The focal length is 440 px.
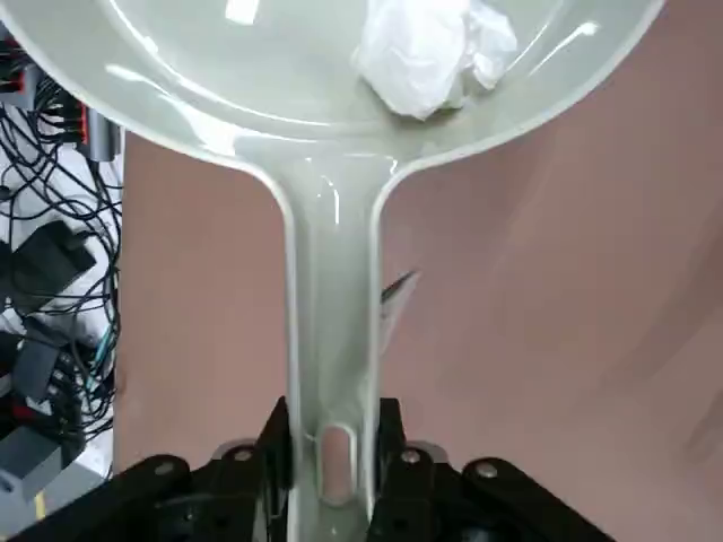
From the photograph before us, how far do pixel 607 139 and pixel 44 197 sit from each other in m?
0.709

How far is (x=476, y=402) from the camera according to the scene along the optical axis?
1.848ft

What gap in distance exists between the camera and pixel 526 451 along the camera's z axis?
22.62 inches

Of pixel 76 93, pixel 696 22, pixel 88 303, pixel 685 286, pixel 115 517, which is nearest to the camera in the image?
pixel 115 517

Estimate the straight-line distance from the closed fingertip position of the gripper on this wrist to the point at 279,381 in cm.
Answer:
51.6

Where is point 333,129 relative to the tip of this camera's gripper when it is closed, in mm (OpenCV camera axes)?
(-3, -108, 15)

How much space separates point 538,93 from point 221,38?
11.8 centimetres

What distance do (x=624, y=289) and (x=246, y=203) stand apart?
0.428 meters

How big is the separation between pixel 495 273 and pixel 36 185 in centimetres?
63.1

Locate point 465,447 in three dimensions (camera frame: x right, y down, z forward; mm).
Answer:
(141, 235, 602)

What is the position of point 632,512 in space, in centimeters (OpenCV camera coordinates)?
(35.3, 30.9, 57.1)

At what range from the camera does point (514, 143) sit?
0.415 metres

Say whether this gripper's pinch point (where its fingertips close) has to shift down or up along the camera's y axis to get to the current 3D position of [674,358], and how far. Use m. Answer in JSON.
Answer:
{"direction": "down", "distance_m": 0.036}

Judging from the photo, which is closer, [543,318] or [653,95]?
[653,95]

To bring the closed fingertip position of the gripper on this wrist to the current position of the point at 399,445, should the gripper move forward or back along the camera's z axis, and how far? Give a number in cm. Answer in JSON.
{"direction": "back", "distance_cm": 4.3}

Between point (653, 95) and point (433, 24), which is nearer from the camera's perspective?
point (433, 24)

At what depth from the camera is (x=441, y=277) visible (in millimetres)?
498

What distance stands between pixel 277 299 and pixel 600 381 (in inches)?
15.93

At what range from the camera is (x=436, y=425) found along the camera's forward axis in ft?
1.965

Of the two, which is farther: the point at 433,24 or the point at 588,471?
the point at 588,471

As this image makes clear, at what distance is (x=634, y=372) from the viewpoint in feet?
1.584

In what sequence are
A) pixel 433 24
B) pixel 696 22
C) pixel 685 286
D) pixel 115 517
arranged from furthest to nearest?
pixel 685 286
pixel 696 22
pixel 433 24
pixel 115 517

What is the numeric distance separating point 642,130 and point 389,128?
0.321 m

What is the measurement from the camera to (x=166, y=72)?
164 mm

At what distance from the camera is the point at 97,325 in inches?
27.84

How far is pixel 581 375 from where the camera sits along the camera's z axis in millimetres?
503

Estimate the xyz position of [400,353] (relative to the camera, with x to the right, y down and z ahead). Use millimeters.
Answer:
(47, 98, 563)
